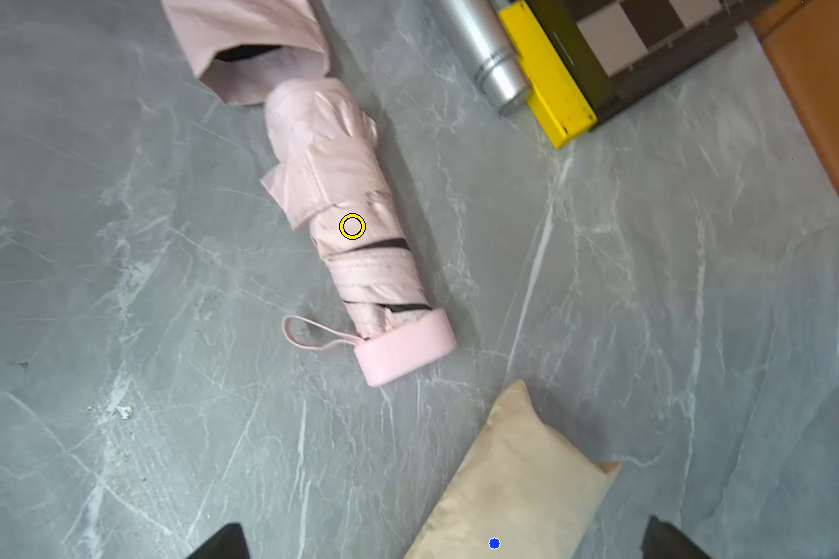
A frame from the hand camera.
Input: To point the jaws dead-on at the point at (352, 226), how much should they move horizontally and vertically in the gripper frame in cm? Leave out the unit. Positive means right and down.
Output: -5.2, -3.5
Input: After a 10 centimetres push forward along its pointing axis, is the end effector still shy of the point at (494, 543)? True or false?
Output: false
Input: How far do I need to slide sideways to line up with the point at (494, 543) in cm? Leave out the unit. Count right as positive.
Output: +2.2
